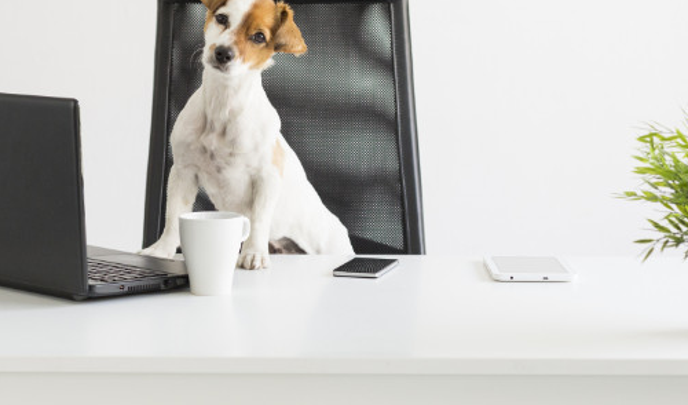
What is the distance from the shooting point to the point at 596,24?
2.45 meters

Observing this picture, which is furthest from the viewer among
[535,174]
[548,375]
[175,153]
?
[535,174]

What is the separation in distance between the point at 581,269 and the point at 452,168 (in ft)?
3.44

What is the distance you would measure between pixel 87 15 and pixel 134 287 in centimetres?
130

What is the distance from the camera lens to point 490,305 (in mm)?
1235

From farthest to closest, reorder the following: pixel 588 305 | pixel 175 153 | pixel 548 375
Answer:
pixel 175 153, pixel 588 305, pixel 548 375

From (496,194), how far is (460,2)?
1.35ft

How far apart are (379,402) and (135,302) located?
1.05 ft

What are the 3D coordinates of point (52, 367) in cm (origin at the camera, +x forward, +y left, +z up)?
(100, 25, -14)

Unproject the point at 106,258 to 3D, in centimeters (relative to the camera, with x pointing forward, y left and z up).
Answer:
(137, 28, -7)

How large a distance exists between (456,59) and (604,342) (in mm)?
1431

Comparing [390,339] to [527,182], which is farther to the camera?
[527,182]

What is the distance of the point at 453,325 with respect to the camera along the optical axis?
1138 mm

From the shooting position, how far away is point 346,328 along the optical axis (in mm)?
1112

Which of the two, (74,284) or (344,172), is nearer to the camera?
(74,284)

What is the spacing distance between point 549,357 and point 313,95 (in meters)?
0.79

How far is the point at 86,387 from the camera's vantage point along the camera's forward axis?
3.33ft

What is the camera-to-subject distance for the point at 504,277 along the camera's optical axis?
1.37 m

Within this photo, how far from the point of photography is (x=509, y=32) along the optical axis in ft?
8.03

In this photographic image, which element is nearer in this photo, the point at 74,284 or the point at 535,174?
the point at 74,284

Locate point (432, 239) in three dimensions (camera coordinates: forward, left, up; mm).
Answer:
(2507, -188, -77)

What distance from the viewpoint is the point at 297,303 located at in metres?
1.22

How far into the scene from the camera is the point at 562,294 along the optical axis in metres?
1.30
